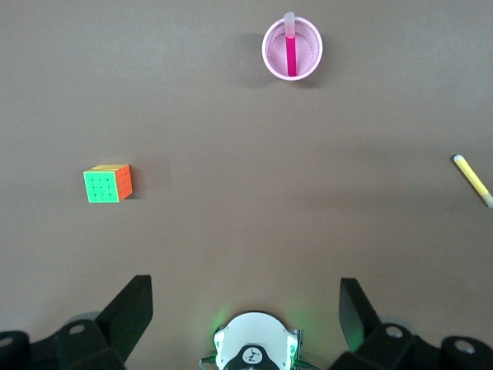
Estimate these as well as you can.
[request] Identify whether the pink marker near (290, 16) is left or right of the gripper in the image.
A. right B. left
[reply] A.
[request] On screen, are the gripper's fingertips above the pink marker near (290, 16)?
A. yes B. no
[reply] B.
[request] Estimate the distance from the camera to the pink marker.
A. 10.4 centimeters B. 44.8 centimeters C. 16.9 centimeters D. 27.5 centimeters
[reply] B.
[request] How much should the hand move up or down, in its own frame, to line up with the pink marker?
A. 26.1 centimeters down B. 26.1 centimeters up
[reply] B.
